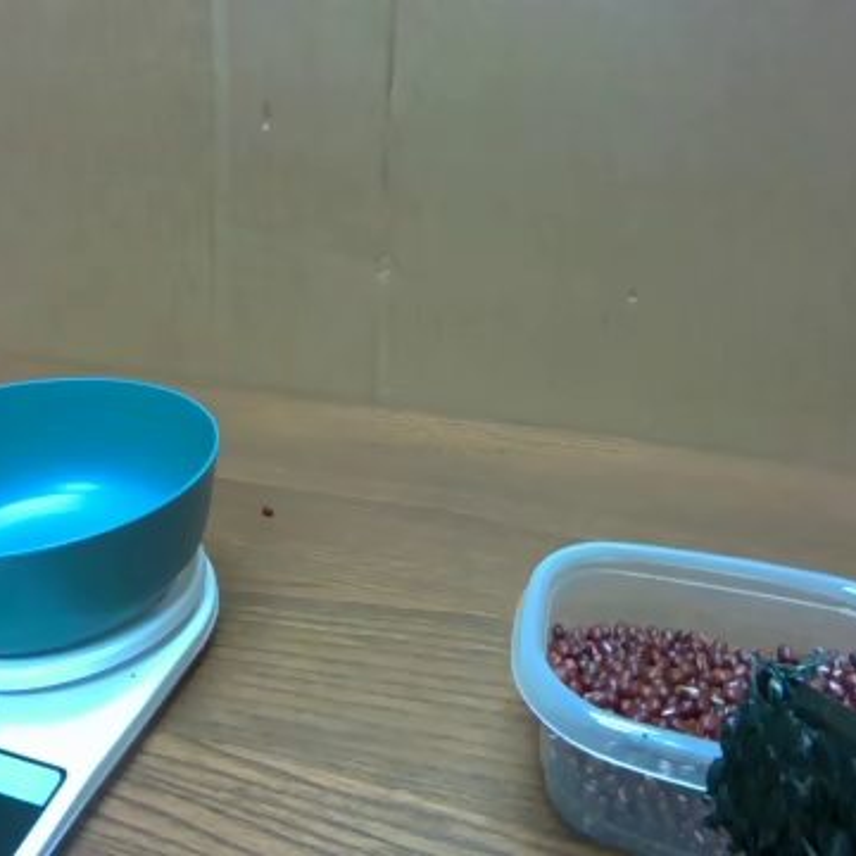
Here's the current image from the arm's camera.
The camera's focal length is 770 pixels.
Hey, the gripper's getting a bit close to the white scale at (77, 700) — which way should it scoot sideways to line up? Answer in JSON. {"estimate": "left"}
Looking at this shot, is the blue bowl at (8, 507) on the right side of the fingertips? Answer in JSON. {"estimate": false}
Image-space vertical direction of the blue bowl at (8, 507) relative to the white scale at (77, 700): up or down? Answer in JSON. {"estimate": "up"}
